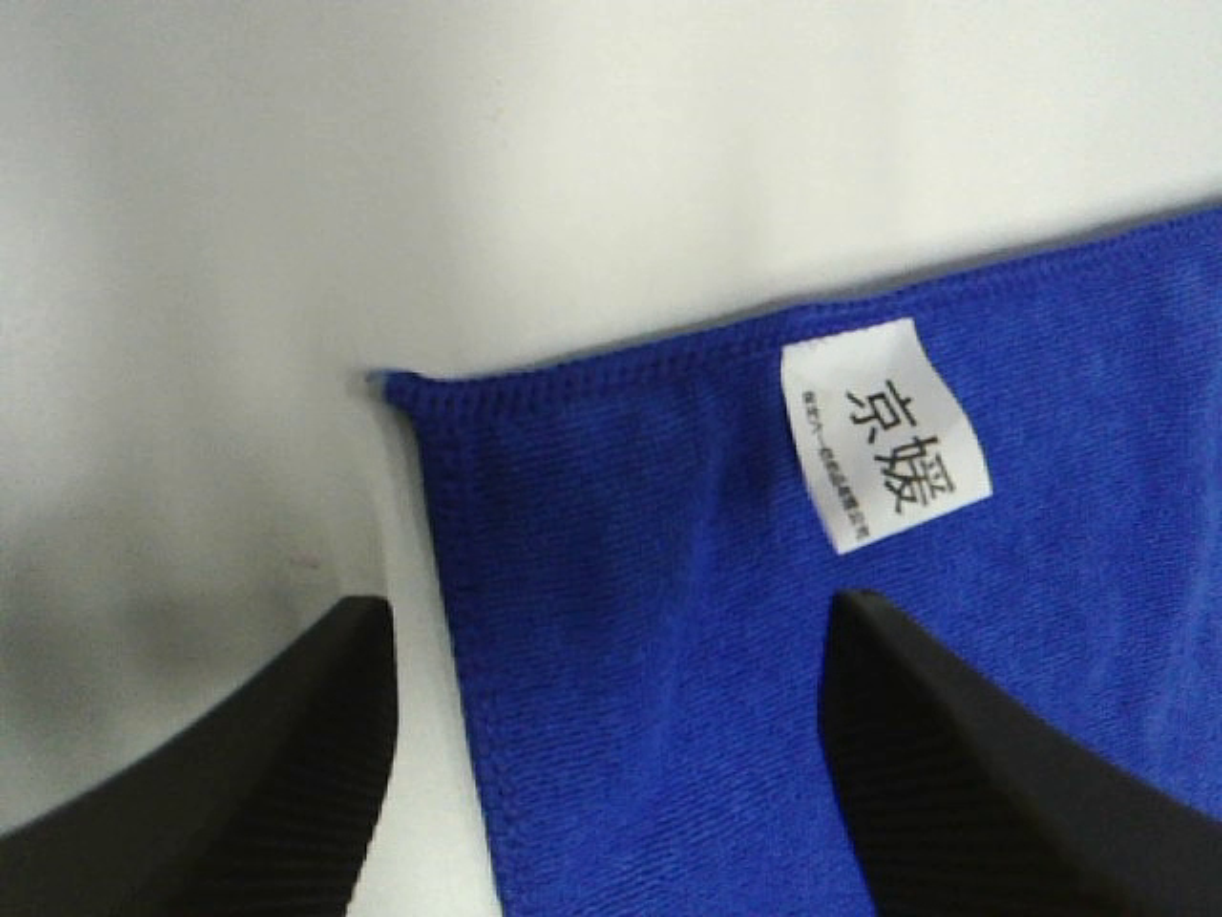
what is distance of the small white tag located at (883, 436) to the camera
(in cm)
About 14.4 centimeters.
Does the small white tag located at (883, 436) measure wider than 5 centimeters across? (Y/N)
N.
